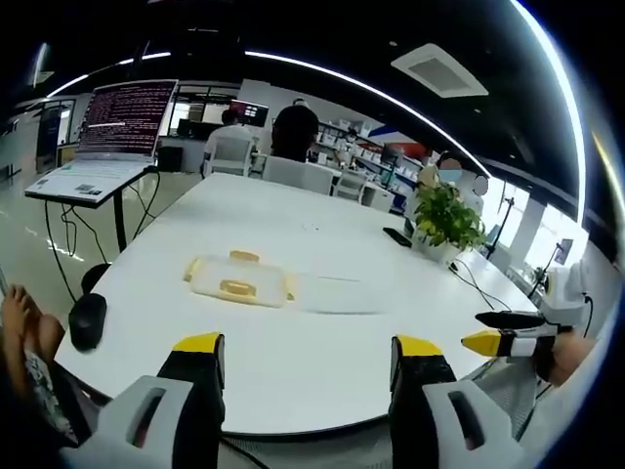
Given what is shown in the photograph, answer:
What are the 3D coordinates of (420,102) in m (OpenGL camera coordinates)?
(2.405, 3.028, -3.221)

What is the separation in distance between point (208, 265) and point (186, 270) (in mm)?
50

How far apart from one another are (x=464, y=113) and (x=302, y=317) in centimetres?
483.3

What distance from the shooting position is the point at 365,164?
503.5cm

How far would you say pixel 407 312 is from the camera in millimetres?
428

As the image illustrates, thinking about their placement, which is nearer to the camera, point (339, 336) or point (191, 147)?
point (339, 336)

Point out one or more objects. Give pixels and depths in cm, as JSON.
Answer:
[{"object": "large white oval table", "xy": [322, 372], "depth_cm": 24.8}]

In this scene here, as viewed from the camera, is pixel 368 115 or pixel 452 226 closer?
pixel 452 226

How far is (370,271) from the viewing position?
555 mm

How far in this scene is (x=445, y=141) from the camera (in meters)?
4.927

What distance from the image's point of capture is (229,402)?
0.565 feet

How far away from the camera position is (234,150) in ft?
6.812

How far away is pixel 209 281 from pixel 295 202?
65.7cm

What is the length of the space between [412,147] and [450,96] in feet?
11.496

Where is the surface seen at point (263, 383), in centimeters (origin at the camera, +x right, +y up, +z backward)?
(-5.8, -17.7, -21.0)

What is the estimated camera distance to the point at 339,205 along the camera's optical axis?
3.740 ft

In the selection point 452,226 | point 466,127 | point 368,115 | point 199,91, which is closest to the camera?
point 452,226

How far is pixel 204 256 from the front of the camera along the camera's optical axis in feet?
1.307
